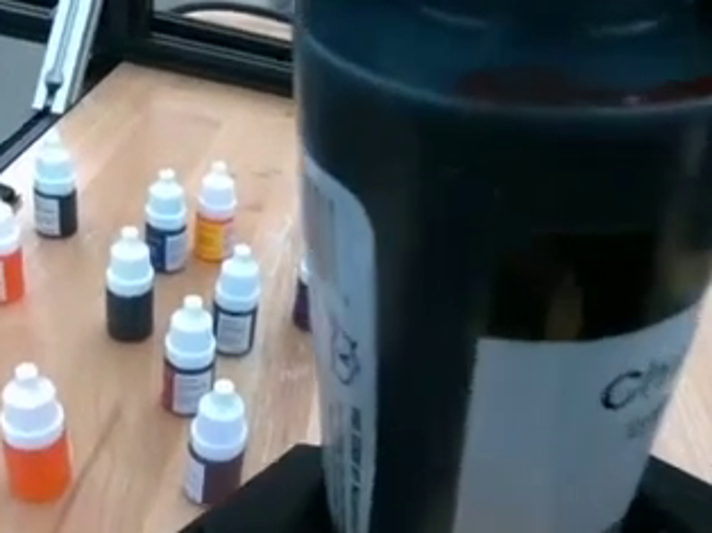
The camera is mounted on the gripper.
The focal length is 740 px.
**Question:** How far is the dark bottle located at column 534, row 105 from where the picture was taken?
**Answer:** Approximately 0.047 m

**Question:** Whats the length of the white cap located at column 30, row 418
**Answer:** Approximately 0.026 m

